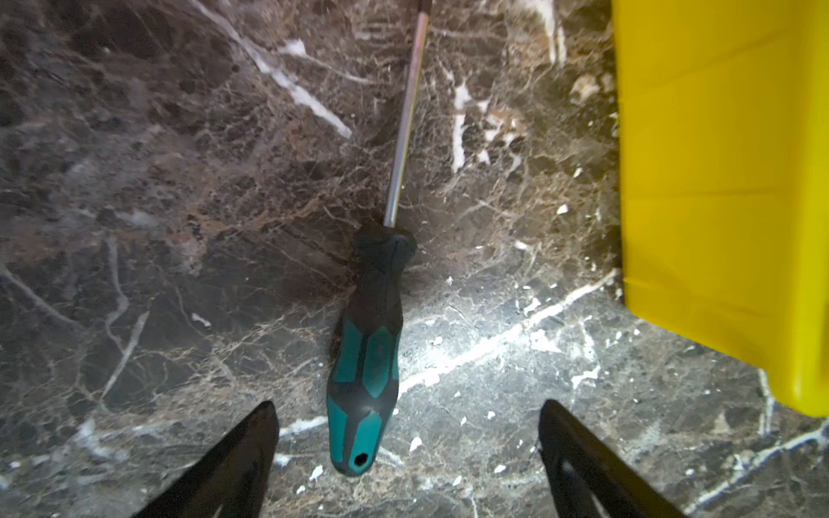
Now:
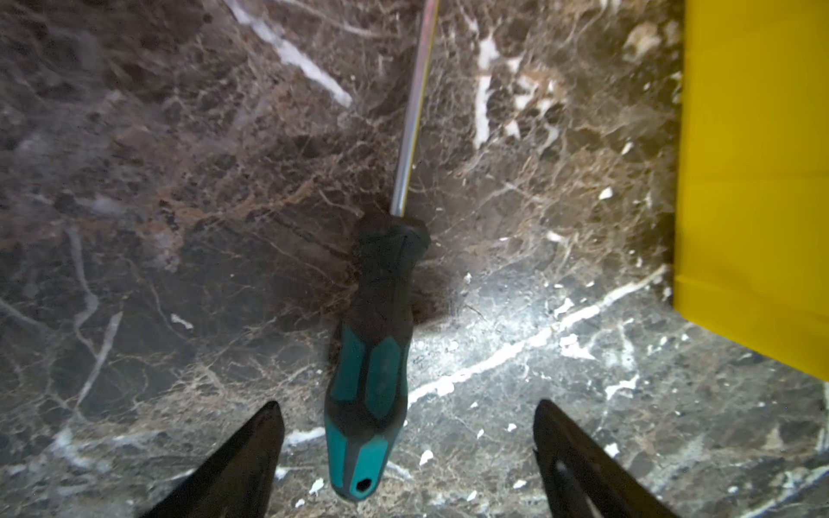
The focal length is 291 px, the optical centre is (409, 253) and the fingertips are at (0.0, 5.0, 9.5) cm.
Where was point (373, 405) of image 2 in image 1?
[370, 386]
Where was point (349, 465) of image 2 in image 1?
[348, 440]
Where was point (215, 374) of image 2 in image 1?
[228, 368]
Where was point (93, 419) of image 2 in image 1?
[115, 410]
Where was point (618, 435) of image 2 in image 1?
[585, 421]
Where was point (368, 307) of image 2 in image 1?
[365, 303]
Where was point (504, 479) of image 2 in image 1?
[486, 464]
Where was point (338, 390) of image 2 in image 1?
[339, 374]
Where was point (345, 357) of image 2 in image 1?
[345, 346]
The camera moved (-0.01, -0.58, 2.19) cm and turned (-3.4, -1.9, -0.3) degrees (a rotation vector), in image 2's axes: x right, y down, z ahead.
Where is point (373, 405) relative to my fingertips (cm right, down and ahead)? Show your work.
Same point in image 1: (370, 386)
Lens distortion: small
With the camera's turn undone = (370, 386) rotated by (3.4, 1.9, 0.3) degrees = (380, 365)
Disparity in y = 365 − 405 = -40 px
Pixels from centre = 365 − 253 = 112 px
Depth = (focal length × move down − pixels from centre × move ahead) ÷ disparity = (291 × (-0.58) − 112 × 2.19) ÷ (-40) = (-168.78 − 245.28) ÷ (-40) = -414.06 ÷ (-40) = 10.4 cm
Right of the camera ≈ -1.3 cm
Down from the camera ≈ 5.1 cm
From the fingertips = (right, down, depth) − fingertips = (-1.3, 5.1, 10.4) − (0.0, 5.0, 9.5) = (-1.3, 0.1, 0.9) cm
Between the fingers? maybe
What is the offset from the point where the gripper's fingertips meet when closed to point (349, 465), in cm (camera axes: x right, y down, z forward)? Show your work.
Same point in image 1: (348, 440)
Lens distortion: small
With the camera's turn undone = (348, 440) rotated by (3.4, 1.9, 0.3) degrees = (359, 415)
Disparity in y = 415 − 465 = -50 px
Pixels from centre = 415 − 253 = 162 px
Depth = (focal length × move down − pixels from centre × move ahead) ÷ disparity = (291 × (-0.58) − 162 × 2.19) ÷ (-50) = (-168.78 − 354.78) ÷ (-50) = -523.56 ÷ (-50) = 10.5 cm
Right of the camera ≈ -2.2 cm
Down from the camera ≈ 7.2 cm
From the fingertips = (right, down, depth) − fingertips = (-2.2, 7.2, 10.5) − (0.0, 5.0, 9.5) = (-2.2, 2.2, 1.0) cm
Between the fingers? no
